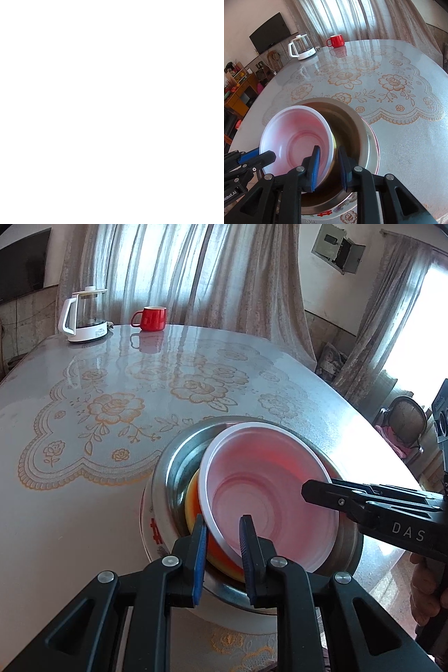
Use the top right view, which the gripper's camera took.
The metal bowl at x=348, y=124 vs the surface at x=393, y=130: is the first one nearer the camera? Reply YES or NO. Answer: YES
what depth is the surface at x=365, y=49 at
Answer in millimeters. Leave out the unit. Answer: 474
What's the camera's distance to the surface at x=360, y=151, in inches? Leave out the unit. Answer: 4.2
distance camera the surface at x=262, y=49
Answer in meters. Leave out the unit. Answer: 1.628
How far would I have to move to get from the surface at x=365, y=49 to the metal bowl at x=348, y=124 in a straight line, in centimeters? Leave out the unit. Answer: 50.6
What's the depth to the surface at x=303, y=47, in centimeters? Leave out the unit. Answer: 56.2
